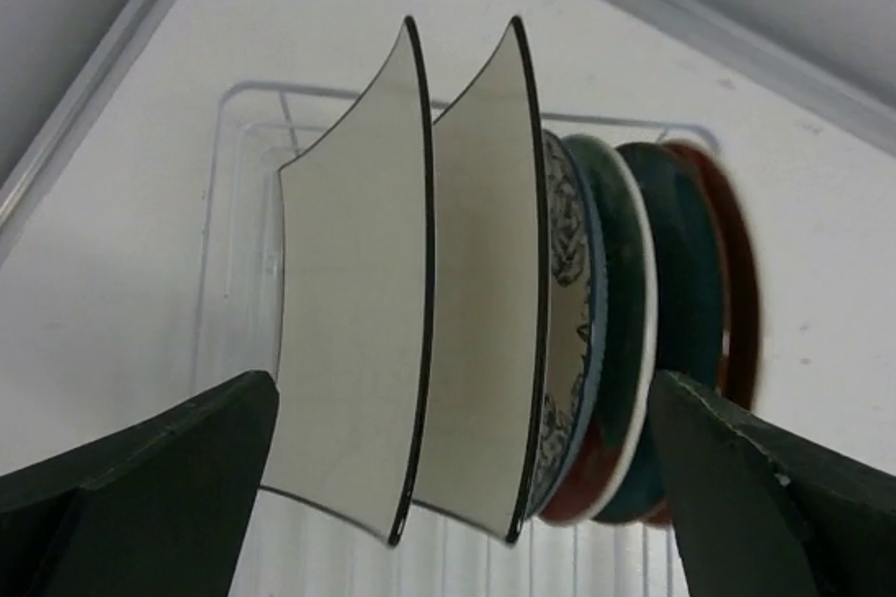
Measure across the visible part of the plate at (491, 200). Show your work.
True size ≈ 20.8 cm
Edges: (474, 525), (501, 40)
Apparent size = sqrt((501 - 474)^2 + (525 - 40)^2) = 486 px
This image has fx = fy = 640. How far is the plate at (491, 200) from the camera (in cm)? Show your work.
Distance = focal length * true size / apparent size = 640 * 20.8 / 486 = 27.4 cm
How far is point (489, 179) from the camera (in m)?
0.287
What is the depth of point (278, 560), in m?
0.423
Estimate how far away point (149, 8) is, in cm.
48.7
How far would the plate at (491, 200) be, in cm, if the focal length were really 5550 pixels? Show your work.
Distance = focal length * true size / apparent size = 5550 * 20.8 / 486 = 237.5 cm
